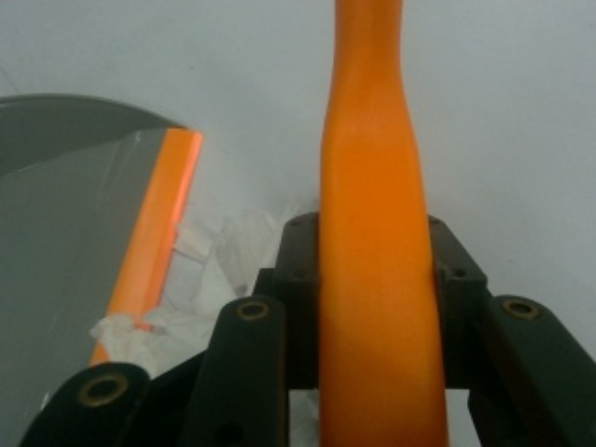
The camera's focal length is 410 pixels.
Weighing the orange lip located at [148, 244] against the spot at pixel [36, 56] for camera distance, the nearer is the orange lip located at [148, 244].
The distance between the lens and the spot at pixel [241, 92] is 21.4 centimetres.
Looking at the spot at pixel [252, 19] and the spot at pixel [233, 254], what sits nearer the lens is the spot at pixel [233, 254].
The image puts the spot at pixel [542, 330] at a depth of 6.2 centimetres.
The distance between the lens and the spot at pixel [261, 306] is 7.4 centimetres.
From the orange lip located at [148, 244] to the spot at pixel [241, 92] it is 9.2 centimetres.
The image puts the spot at pixel [390, 328] at a depth of 7.4 centimetres.
